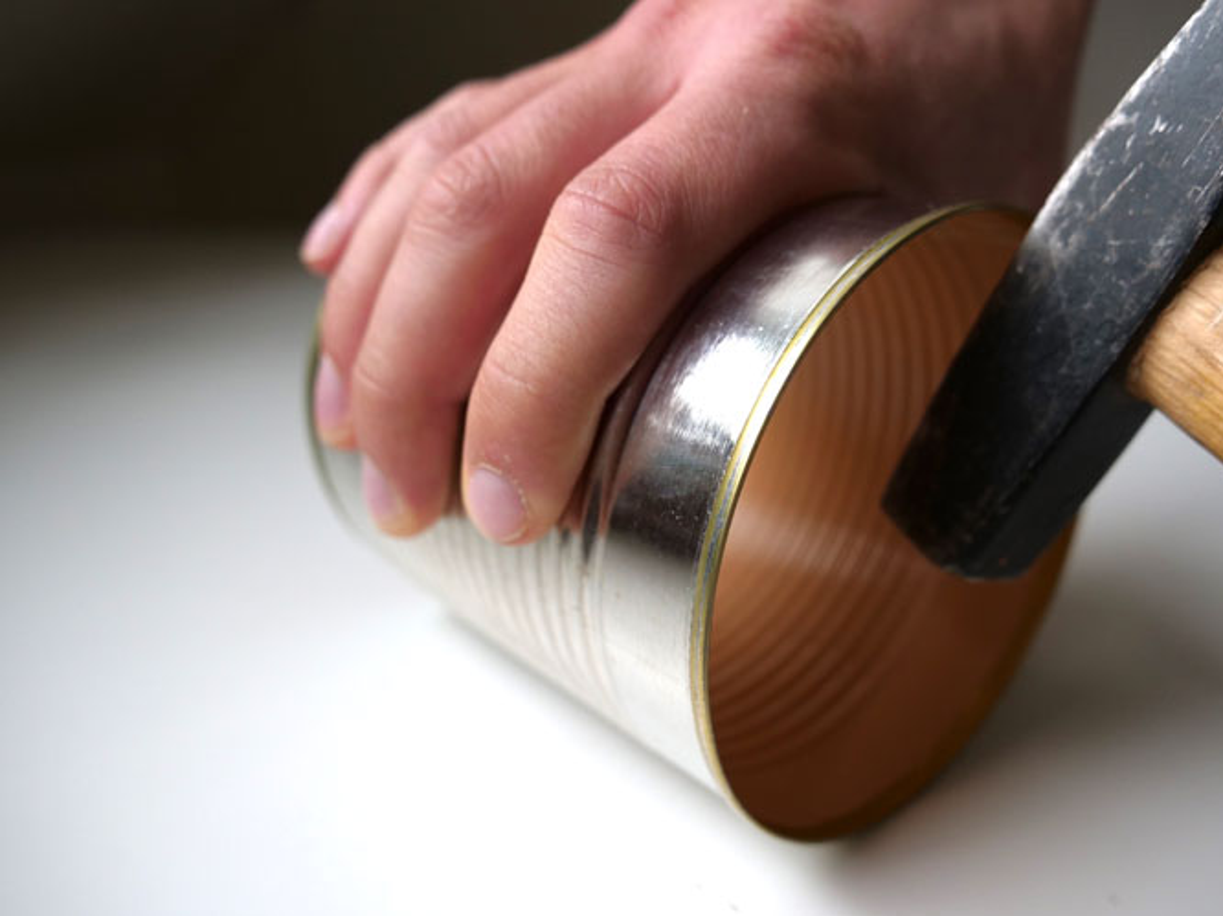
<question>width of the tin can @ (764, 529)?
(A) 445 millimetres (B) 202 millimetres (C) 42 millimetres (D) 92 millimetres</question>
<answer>(D)</answer>
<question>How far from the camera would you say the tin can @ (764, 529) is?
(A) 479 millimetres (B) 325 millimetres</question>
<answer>(B)</answer>
